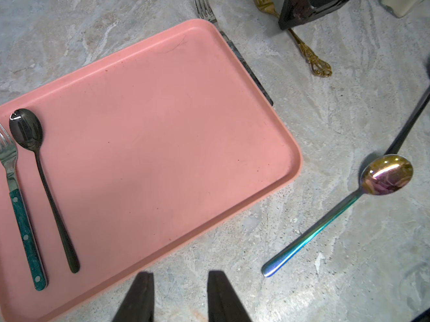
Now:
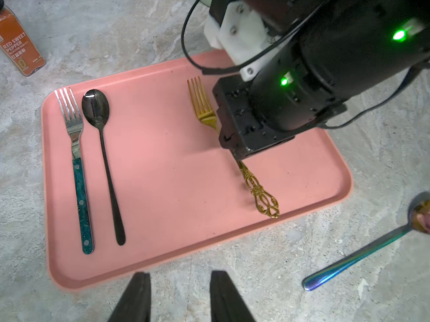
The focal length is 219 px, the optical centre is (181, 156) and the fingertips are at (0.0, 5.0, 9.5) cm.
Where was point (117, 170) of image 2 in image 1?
[60, 193]
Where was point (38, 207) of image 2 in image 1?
out of view
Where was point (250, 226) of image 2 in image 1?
[206, 224]
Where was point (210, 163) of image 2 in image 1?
[159, 165]
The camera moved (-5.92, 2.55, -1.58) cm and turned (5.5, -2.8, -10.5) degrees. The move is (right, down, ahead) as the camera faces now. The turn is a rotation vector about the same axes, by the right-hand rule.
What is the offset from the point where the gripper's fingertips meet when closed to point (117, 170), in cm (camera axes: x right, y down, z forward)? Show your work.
Same point in image 1: (60, 193)
Lens distortion: small
Corrected for the turn = (60, 193) rotated by (-5.5, 2.8, 10.5) degrees = (65, 192)
Parallax in x = 65 - 117 = -52 px
Pixels from centre = 65 - 181 = -116 px
Depth = (focal length * move right - pixels from centre * move ahead) / parallax = (219 * (-5.92) - (-116) * (-1.58)) / (-52) = (-1296.48 - 183.28) / (-52) = -1479.76 / (-52) = 28.5 cm
Right of the camera = (x - centre x) * depth / focal length = (117 - 181) * 28.5 / 219 = -8.3 cm
Down from the camera = (y - centre y) * depth / focal length = (170 - 156) * 28.5 / 219 = 1.8 cm
From the fingertips = (right, down, depth) - fingertips = (-8.3, 1.8, 28.5) - (0.0, 5.0, 9.5) = (-8.3, -3.2, 19.0) cm
Between the fingers? no
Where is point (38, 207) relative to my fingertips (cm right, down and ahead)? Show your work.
Same point in image 1: out of view, so can't triangulate
Estimated depth: about 27.9 cm
Right of the camera: about -18.2 cm
Down from the camera: about 6.2 cm
From the fingertips = (right, down, depth) - fingertips = (-18.2, 6.2, 27.9) - (0.0, 5.0, 9.5) = (-18.2, 1.2, 18.4) cm
Between the fingers? no
